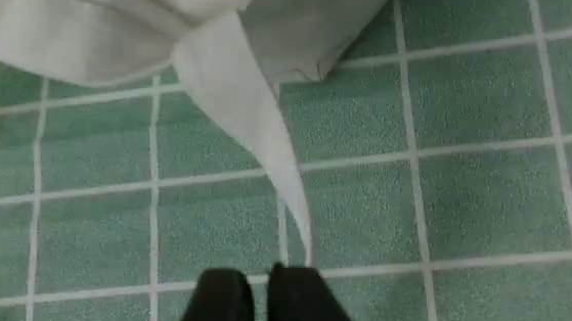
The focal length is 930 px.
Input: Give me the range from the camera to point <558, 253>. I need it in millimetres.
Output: 316 mm
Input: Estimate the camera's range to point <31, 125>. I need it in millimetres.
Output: 366 mm
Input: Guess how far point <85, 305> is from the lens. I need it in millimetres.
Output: 339 mm
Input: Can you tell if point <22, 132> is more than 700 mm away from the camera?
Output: no
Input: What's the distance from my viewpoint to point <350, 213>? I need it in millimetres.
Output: 333 mm
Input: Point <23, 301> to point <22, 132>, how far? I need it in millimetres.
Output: 67 mm
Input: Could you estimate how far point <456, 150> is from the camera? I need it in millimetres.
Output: 332 mm
